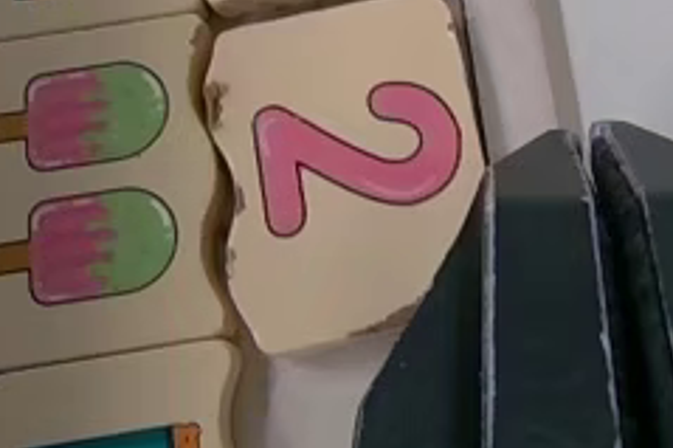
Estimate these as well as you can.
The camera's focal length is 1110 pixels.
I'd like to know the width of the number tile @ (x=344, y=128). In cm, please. About 2.6 cm.
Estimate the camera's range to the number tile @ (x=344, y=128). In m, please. About 0.119 m.
